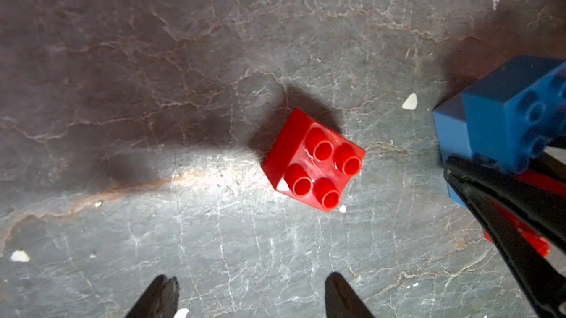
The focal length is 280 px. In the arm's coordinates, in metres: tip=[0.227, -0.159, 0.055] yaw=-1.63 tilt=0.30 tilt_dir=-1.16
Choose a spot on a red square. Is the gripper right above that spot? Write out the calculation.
Red square: pixel (311, 164)
Where the gripper would land: (224, 209)
Error right in the image ≈ 0.033 m
Error up in the image ≈ 0.028 m
Image right, in the arm's axes = (cos(yaw), sin(yaw)) = (cos(-1.63), sin(-1.63)) = (-0.059, -0.998)
Image up, in the arm's axes = (-sin(yaw), cos(yaw)) = (0.998, -0.059)
Move = error right × image right + error up × image up = 0.033 × (-0.059, -0.998) + 0.028 × (0.998, -0.059) = (0.026, -0.035) m
New position = tip + move = (0.227, -0.159) + (0.026, -0.035) = (0.253, -0.194) m
Distance to move = √(0.026² + (-0.035)²) = 0.044 m
Lined up (within 0.02 m)? 0.044 ≥ 0.02, so no
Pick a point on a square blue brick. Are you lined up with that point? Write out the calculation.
Square blue brick: pixel (518, 113)
Where the gripper would land: (224, 209)
Error right in the image ≈ 0.116 m
Error up in the image ≈ 0.046 m
Image right, in the arm's axes = (cos(yaw), sin(yaw)) = (cos(-1.63), sin(-1.63)) = (-0.059, -0.998)
Image up, in the arm's axes = (-sin(yaw), cos(yaw)) = (0.998, -0.059)
Move = error right × image right + error up × image up = 0.116 × (-0.059, -0.998) + 0.046 × (0.998, -0.059) = (0.039, -0.118) m
New position = tip + move = (0.227, -0.159) + (0.039, -0.118) = (0.266, -0.277) m
Distance to move = √(0.039² + (-0.118)²) = 0.124 m
Lined up (within 0.02 m)? 0.124 ≥ 0.02, so no
